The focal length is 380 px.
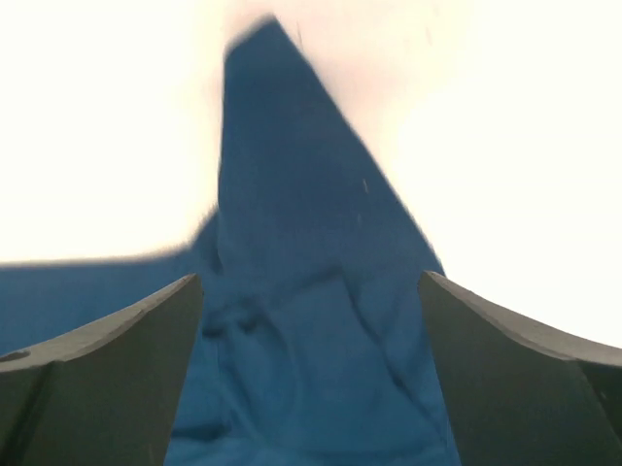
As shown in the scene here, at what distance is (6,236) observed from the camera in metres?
0.352

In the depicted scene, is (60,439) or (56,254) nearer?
(60,439)

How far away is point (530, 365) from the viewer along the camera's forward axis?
7.4 cm

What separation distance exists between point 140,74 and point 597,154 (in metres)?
0.371

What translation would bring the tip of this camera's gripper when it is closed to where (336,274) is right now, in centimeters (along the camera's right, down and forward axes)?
(2.1, 1.2, 17.6)

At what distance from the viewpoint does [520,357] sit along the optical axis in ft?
0.255

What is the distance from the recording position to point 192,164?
1.059 ft

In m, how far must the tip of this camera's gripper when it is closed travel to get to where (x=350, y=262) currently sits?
0.172

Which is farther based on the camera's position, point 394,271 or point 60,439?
point 394,271

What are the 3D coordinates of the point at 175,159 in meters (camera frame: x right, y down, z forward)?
(-0.119, -0.069, 0.323)

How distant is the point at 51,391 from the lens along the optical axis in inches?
2.57

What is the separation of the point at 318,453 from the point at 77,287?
289 millimetres

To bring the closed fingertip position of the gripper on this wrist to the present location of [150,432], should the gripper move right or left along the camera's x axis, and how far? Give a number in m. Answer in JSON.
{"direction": "left", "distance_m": 0.044}

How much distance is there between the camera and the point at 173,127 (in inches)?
12.42

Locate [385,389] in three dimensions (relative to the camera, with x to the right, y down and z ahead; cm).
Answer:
(6.6, 14.0, 35.0)

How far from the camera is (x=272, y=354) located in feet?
1.173

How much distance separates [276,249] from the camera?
0.323 m

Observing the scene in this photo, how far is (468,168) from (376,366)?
7.50 inches

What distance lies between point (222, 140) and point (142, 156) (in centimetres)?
7.9

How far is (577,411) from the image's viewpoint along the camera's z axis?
0.061 m

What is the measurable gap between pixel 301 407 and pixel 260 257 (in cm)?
16.0

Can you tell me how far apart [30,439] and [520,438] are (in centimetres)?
9.2

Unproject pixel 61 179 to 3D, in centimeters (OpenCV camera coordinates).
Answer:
(-22.6, -5.4, 33.3)

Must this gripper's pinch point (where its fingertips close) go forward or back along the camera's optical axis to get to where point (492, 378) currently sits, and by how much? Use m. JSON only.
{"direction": "back", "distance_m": 0.059}

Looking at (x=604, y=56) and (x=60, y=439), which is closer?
(x=60, y=439)
